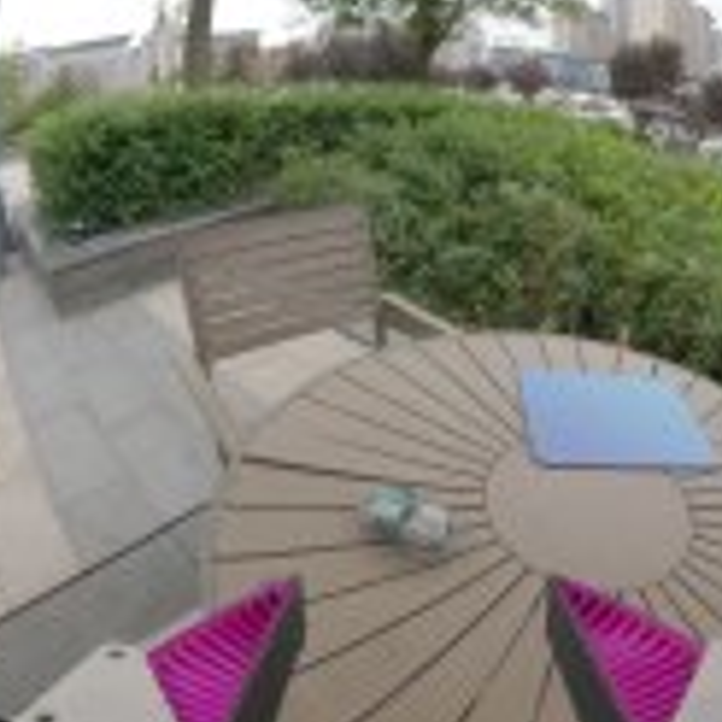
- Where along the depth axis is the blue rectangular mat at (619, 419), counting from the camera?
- The depth is 62.3 centimeters.
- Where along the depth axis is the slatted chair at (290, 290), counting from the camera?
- The depth is 118.6 centimeters.
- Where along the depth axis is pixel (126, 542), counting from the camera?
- The depth is 140.3 centimeters.
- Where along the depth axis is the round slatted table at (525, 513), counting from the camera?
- The depth is 49.4 centimeters.
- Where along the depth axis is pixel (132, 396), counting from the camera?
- The depth is 208.4 centimeters.
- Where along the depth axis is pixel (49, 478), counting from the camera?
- The depth is 162.2 centimeters.
